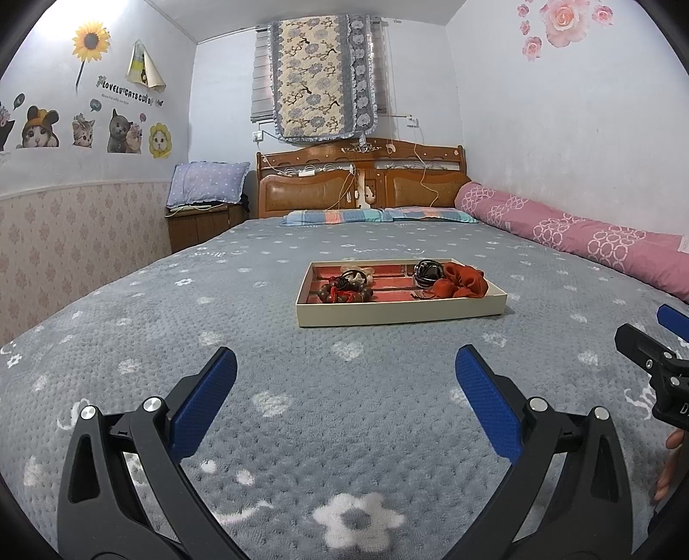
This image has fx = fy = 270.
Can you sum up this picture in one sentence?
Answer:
A gripper with blue-padded fingers faces a shallow open box of small items on a large bed in a decorated bedroom.
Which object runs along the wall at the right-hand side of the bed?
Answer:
It is a long pink bolster or rolled bedding with a white circular pattern.
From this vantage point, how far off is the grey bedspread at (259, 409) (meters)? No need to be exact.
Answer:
0.21 m.
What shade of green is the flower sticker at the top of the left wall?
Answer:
It's not green; it's a yellow sunflower.
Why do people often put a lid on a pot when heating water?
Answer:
A lid keeps the heat in, so the water boils sooner.
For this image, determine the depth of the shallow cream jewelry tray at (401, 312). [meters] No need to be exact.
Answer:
0.36 m.
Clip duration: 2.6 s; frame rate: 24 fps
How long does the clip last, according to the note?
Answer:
2.6 s
